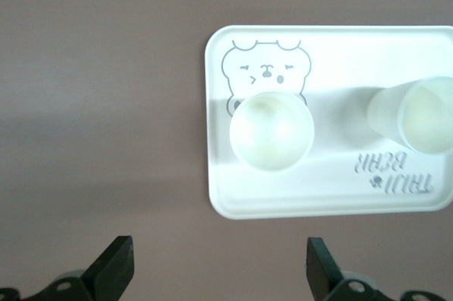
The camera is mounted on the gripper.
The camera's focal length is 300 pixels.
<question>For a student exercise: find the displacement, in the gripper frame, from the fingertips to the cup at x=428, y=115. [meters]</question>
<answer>Move 0.215 m right, 0.077 m up and 0.159 m forward.</answer>
